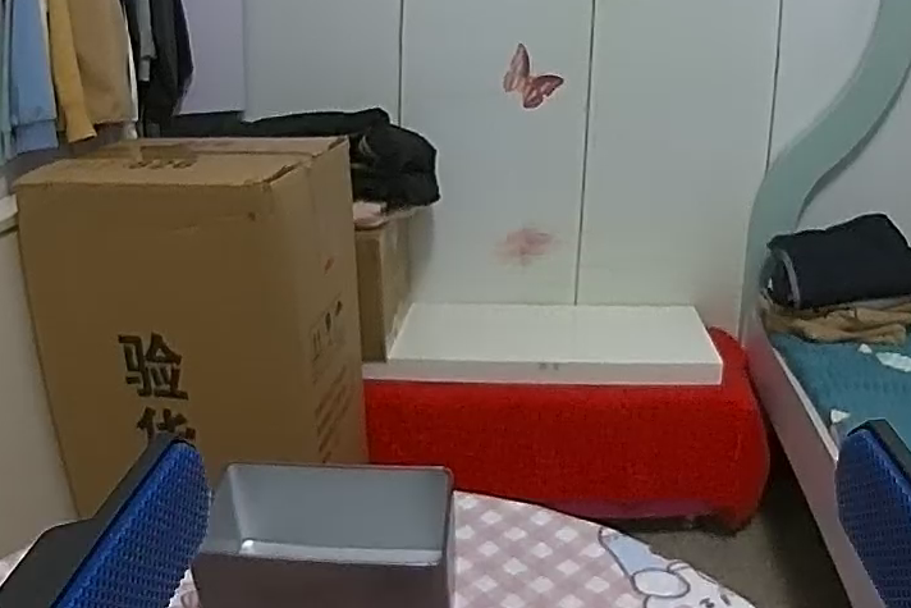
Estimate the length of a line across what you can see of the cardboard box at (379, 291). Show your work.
Physical size ≈ 28.2 cm
Edge pixels: (372, 362), (388, 214)
Size in the image = √((388 − 372)² + (362 − 214)²) = 149 px
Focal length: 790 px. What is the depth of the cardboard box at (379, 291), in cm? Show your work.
Distance = focal length × physical size ÷ size in the image = 790 × 28.2 ÷ 149 = 149.5 cm
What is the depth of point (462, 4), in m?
1.615
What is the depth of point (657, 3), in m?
1.596
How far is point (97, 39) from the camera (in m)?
1.191
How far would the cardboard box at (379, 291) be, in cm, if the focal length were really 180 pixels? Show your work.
Distance = focal length × physical size ÷ size in the image = 180 × 28.2 ÷ 149 = 34.1 cm
